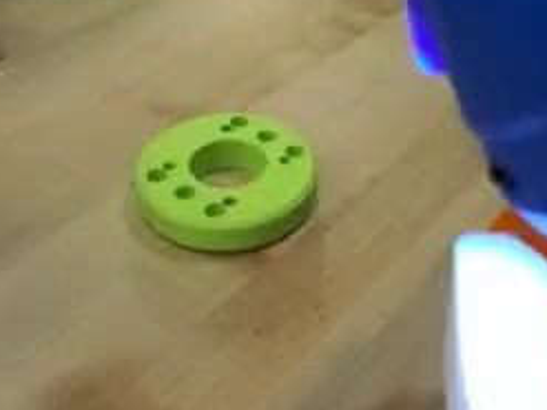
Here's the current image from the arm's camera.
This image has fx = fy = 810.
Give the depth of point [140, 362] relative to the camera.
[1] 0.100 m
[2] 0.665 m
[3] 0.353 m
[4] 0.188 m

3

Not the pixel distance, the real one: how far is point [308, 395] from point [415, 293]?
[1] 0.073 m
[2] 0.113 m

1

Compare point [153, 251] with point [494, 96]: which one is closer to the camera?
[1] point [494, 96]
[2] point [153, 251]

1

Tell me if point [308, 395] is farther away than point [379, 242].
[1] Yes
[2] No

2

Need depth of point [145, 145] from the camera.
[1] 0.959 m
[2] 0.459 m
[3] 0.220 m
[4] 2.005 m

2

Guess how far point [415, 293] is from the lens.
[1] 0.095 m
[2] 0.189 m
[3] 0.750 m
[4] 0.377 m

4

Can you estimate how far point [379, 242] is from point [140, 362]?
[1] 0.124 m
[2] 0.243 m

1

